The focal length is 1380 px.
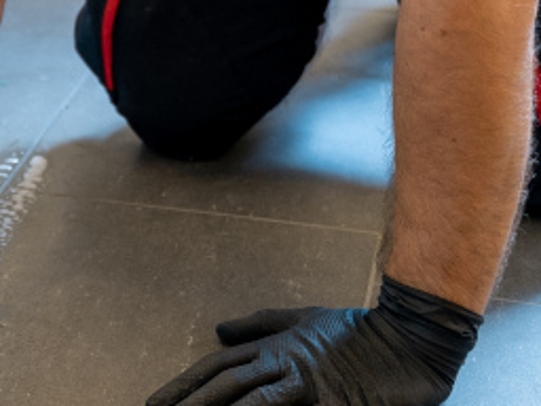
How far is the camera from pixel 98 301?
1.39 metres

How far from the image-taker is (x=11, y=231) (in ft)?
4.99

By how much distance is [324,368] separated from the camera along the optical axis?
123 cm

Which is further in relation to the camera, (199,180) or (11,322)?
(199,180)

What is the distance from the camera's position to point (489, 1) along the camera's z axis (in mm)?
1179

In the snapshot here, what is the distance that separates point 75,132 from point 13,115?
97mm

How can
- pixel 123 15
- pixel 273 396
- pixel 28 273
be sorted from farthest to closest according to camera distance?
pixel 123 15, pixel 28 273, pixel 273 396

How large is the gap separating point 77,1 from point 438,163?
1.22 m

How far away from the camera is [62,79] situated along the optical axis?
6.52 feet

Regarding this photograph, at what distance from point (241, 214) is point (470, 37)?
1.64 ft

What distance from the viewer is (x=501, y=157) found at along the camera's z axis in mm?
1224

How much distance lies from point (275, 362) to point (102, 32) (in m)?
0.63

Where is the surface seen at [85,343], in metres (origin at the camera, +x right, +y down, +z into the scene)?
(-0.18, 0.14, 1.32)

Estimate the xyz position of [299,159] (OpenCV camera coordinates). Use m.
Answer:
(0.03, -0.06, 1.79)

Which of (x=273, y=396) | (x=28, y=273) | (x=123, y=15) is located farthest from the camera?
(x=123, y=15)

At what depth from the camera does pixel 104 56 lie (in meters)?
1.72

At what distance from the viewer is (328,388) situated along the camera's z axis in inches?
47.9

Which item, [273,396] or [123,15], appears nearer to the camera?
[273,396]

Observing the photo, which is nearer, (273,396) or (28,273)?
(273,396)

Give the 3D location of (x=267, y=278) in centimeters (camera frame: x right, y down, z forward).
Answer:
(0, 8, 148)

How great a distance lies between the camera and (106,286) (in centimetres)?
142

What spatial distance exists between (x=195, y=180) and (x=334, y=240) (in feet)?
0.71

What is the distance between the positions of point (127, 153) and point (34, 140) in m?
0.12
